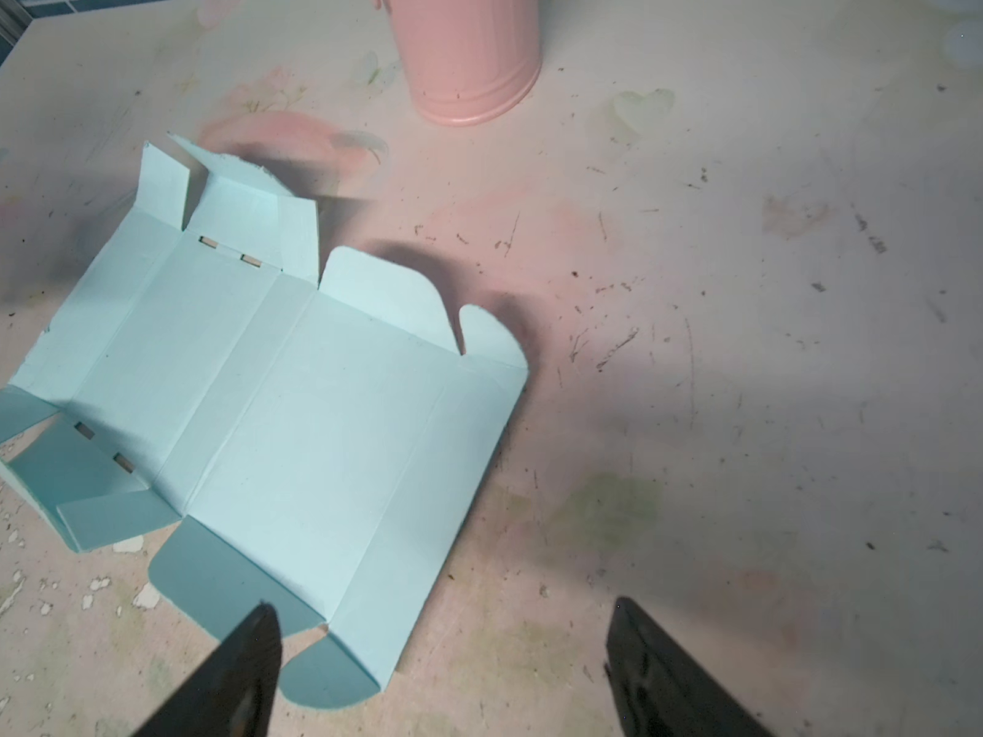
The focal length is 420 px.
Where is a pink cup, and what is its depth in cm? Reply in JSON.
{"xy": [470, 47], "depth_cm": 23.7}
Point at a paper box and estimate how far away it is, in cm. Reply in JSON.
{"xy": [278, 410], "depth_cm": 24.6}
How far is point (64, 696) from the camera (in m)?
0.224
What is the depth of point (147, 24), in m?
0.443
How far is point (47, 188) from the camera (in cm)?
39.1
